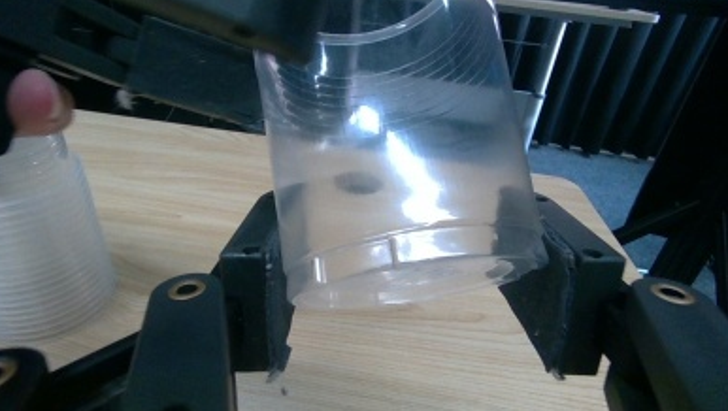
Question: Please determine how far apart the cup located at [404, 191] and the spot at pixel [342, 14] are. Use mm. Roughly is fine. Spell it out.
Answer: Thirty-three millimetres.

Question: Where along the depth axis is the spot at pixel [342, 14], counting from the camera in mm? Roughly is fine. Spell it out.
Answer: Seventy-one millimetres.

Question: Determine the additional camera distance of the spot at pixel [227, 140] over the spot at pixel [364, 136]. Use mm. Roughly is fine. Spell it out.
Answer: Four hundred fifteen millimetres.

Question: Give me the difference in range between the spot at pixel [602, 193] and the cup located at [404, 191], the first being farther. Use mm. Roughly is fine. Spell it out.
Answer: One thousand seven hundred thirty-four millimetres.

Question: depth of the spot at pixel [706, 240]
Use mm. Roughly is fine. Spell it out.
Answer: One thousand one hundred seventy-one millimetres.

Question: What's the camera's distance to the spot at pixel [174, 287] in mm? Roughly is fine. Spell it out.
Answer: Sixty-six millimetres.

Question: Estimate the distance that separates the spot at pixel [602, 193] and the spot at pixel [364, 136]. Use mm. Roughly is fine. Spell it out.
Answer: Two thousand twenty-five millimetres.

